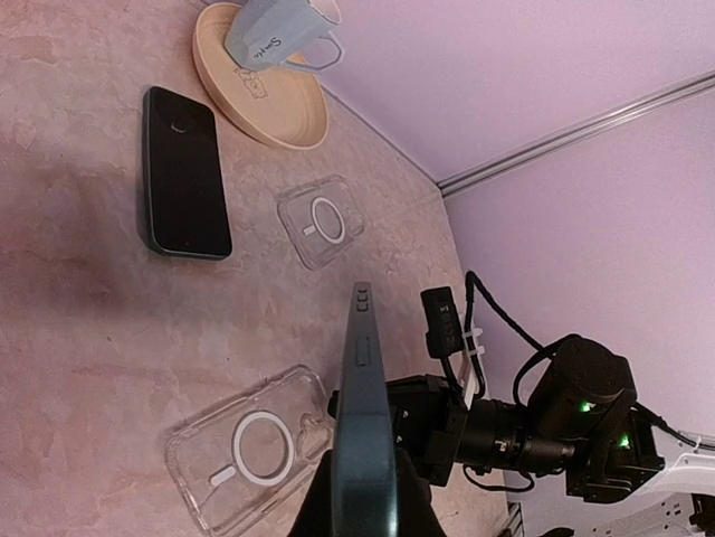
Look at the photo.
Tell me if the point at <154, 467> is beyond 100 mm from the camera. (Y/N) Y
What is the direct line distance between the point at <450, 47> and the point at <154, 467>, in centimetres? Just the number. 62.3
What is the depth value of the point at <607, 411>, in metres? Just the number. 0.231
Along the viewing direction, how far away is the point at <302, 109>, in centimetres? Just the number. 45.2
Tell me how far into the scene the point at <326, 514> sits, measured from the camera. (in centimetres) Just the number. 6.4
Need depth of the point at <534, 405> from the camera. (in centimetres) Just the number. 27.4
